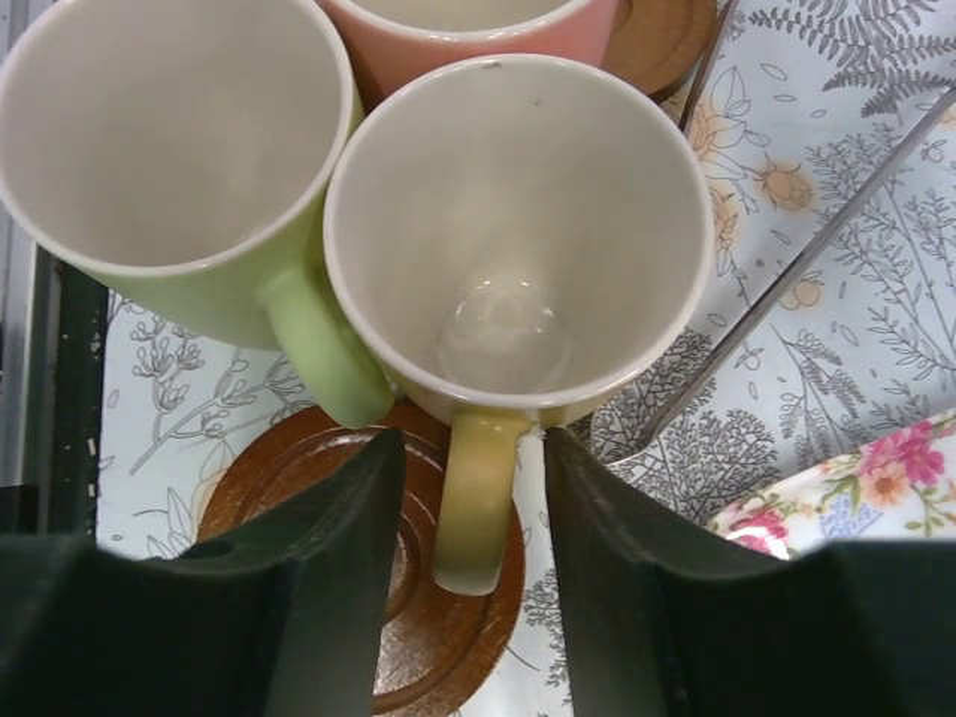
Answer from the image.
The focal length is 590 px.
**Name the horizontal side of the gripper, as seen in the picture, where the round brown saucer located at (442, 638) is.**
Left.

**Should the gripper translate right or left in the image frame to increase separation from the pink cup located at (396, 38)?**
Right.

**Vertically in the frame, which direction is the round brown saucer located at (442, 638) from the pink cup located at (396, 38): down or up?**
Down.

